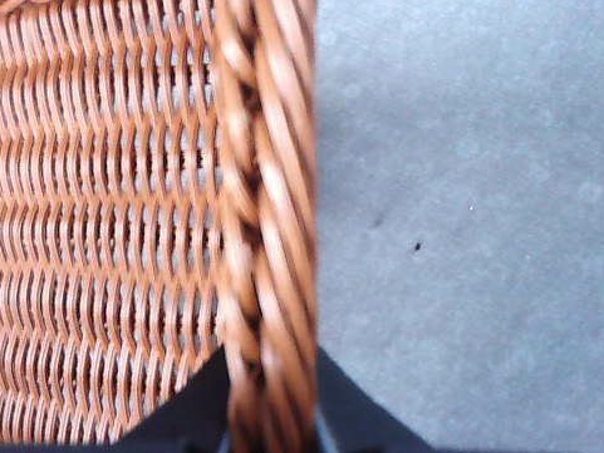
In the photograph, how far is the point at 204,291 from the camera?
17.4 centimetres

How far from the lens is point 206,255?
17.6 cm

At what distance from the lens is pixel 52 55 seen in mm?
200

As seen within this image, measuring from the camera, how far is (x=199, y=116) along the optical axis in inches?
7.02

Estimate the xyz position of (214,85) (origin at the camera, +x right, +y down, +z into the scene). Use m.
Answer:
(-0.028, -0.045, 0.178)

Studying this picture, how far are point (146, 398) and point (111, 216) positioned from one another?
0.061m

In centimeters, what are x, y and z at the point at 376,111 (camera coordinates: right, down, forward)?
(4.2, -6.6, 32.5)

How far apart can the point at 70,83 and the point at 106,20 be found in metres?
0.025

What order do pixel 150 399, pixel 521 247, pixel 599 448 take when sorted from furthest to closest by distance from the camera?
1. pixel 521 247
2. pixel 599 448
3. pixel 150 399

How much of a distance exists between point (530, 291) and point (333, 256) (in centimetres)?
9.7

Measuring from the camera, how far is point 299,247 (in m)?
0.085

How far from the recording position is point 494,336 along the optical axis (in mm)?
271

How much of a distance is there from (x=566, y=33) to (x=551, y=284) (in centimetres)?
13.8

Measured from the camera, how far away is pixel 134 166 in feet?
0.612

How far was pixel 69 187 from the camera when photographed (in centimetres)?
19.6

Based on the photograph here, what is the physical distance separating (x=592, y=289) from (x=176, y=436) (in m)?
0.241

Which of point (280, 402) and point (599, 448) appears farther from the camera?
point (599, 448)

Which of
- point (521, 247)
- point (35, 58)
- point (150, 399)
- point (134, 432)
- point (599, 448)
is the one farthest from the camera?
point (521, 247)

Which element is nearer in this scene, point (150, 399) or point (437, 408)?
point (150, 399)

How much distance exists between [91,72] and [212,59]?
1.88 inches

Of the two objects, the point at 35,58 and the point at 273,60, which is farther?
the point at 35,58

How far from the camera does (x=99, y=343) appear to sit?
18.9 cm

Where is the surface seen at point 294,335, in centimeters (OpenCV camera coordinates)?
(-0.1, 1.7, 8.6)
